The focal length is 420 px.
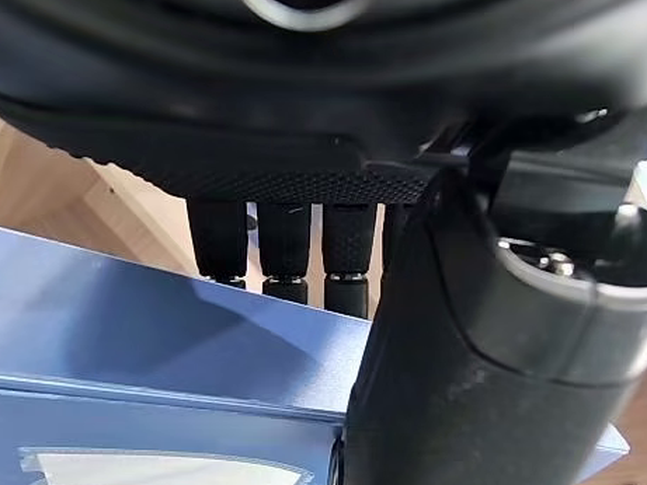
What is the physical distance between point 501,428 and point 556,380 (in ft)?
0.040

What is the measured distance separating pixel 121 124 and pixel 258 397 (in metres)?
0.067

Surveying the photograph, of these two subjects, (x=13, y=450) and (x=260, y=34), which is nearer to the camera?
(x=260, y=34)

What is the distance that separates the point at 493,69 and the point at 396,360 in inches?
1.87

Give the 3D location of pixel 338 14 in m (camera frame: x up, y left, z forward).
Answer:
(0.025, -0.002, 0.049)

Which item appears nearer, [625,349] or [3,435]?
[625,349]

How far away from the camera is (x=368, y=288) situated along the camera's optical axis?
0.584ft

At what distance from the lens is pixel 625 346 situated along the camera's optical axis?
5.9 cm

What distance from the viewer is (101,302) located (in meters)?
0.104

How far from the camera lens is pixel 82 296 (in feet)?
0.335

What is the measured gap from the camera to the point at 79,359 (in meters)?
0.090

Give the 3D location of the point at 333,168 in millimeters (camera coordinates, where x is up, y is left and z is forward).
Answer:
(11, -2, 67)

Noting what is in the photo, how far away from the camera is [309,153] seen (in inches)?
2.50

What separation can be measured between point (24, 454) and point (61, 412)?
0.060 feet

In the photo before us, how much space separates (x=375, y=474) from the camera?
0.082 metres

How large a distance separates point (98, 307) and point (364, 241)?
9.0 centimetres

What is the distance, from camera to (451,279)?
2.51 inches

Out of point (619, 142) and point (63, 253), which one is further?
point (63, 253)

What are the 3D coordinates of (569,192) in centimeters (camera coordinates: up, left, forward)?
(0.7, -3.5, 6.2)

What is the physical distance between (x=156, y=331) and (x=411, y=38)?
8.6cm

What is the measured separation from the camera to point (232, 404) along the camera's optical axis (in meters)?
0.095
